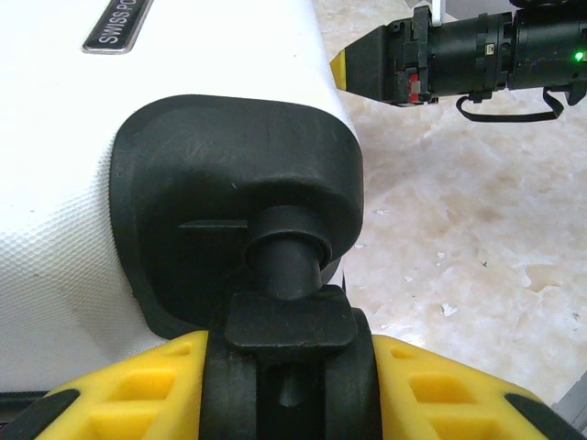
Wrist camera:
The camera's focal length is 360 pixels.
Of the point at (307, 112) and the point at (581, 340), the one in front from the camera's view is the point at (307, 112).
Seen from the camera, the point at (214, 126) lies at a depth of 3.6 inches.
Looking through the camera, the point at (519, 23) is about 9.9 inches away.
